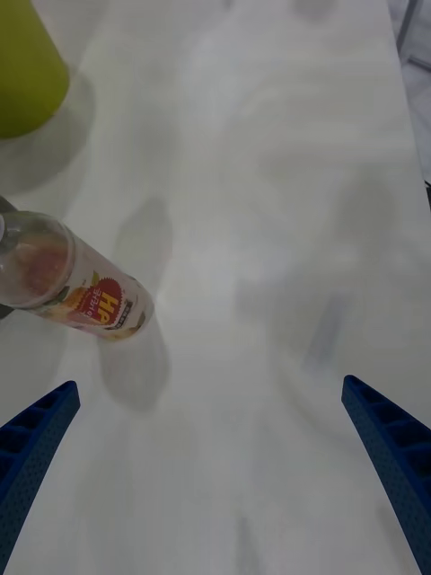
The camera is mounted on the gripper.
Q: Of the spot at <294, 208> and the spot at <74, 87>, which is a longer way from the camera? Answer in a sentence.
A: It would be the spot at <74, 87>.
Q: What's the depth of the spot at <122, 110> in this frame, in cm? Answer in a sentence.
A: The spot at <122, 110> sits about 46.4 centimeters away.
Q: Looking at this photo, is the spot at <285, 429> or the spot at <132, 79> farther from where the picture was taken? Answer in a sentence.
A: I think the spot at <132, 79>.
Q: At what distance from the camera does the spot at <321, 172> appear, in cm? Tell me briefly.
A: Around 38.2 centimeters.
Q: Depth to the spot at <27, 561>, please. (Unit: cm) Answer in a sentence.
A: It's roughly 32.7 centimeters from the lens.
Q: What is the distance between the spot at <122, 110> and the spot at <132, 79>, measured point to point, in cm? Tell me briefly.
A: roughly 5.1 centimeters
Q: In the actual world, the spot at <74, 87> is how far from the spot at <321, 172>, in cm? Tell me briefly.
A: Estimated: 37.0 centimeters.
